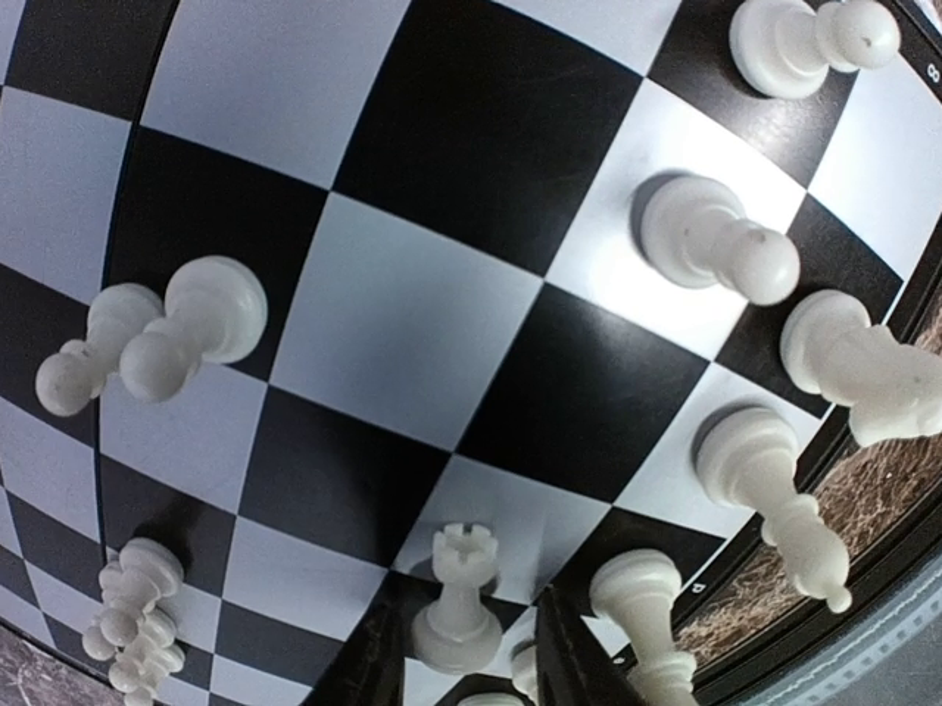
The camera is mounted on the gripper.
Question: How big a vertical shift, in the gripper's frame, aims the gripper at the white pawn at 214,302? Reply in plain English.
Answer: Relative to where the jaws point in the wrist view, the white pawn at 214,302 is 7 cm up.

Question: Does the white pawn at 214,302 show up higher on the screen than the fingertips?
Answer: Yes.

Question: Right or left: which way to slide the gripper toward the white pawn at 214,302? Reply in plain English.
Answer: Aligning the TCP with the white pawn at 214,302 requires a shift to the left.

